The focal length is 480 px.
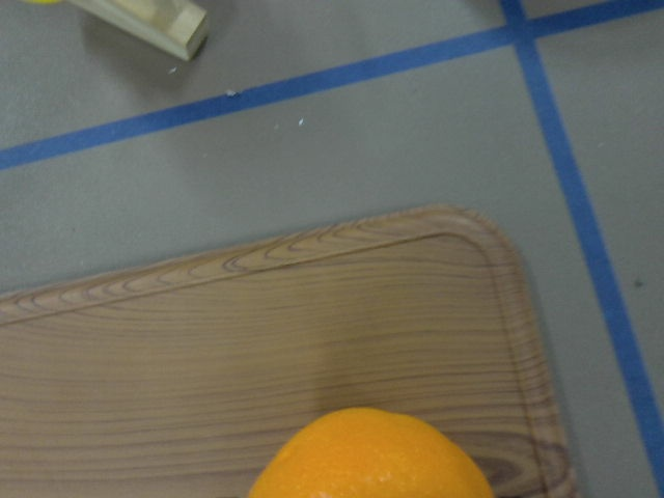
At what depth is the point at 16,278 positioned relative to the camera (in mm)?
216

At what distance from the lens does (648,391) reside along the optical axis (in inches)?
7.61

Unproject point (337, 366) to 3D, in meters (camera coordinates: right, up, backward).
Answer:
(0.002, -0.045, -0.187)

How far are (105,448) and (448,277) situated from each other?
0.150 metres

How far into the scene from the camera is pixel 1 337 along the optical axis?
0.196 meters

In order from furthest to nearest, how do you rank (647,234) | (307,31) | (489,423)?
1. (307,31)
2. (647,234)
3. (489,423)

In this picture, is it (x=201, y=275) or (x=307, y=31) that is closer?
(x=201, y=275)

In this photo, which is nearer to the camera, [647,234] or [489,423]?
[489,423]

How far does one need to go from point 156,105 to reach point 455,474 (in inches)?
7.81

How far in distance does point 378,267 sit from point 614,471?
123 mm

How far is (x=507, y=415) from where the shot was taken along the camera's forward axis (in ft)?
0.592

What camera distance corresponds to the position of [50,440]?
0.188 meters

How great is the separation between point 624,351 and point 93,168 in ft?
0.801

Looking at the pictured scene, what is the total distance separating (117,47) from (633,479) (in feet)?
0.967

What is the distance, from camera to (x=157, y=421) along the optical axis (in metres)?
0.187

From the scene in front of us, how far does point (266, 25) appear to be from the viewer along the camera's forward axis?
230 millimetres

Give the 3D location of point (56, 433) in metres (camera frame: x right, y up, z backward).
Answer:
(-0.108, -0.071, -0.188)

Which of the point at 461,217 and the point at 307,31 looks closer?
the point at 461,217

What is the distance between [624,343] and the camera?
0.197 m

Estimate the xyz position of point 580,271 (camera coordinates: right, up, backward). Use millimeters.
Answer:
(104, -9, -202)

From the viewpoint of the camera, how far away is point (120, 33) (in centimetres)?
23.4

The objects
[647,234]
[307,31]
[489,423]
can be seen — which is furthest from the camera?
[307,31]

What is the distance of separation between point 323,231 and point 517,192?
3.40 inches
